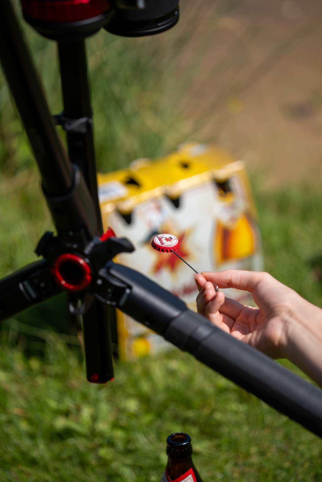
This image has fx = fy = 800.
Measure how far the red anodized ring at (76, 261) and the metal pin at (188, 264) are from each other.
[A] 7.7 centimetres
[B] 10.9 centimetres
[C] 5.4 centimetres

B

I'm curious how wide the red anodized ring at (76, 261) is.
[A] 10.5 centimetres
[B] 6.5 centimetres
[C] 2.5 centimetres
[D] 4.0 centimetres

D

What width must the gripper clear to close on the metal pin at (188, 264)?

0.2 centimetres

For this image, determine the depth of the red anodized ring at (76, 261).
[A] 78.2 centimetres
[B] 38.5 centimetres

A

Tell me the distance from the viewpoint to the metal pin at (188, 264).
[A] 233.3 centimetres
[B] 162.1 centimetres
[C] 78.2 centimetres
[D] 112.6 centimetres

C

